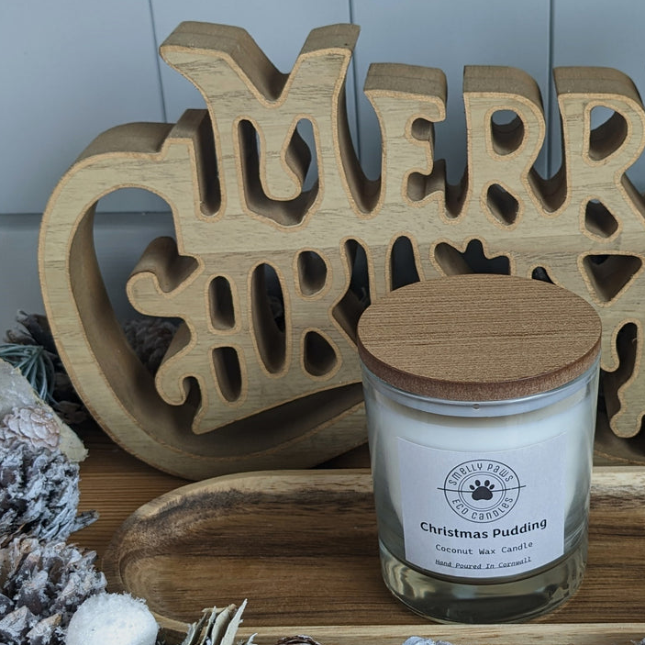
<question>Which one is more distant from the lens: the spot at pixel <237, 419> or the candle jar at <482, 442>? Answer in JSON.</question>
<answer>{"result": "spot at pixel <237, 419>"}</answer>
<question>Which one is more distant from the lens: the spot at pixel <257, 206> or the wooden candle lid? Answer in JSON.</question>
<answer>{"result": "spot at pixel <257, 206>"}</answer>
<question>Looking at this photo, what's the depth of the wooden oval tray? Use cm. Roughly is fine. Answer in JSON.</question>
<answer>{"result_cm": 55}</answer>
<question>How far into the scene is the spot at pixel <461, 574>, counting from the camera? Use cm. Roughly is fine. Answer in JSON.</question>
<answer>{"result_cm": 53}</answer>
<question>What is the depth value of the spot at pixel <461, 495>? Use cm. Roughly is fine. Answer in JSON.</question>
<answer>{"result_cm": 51}</answer>
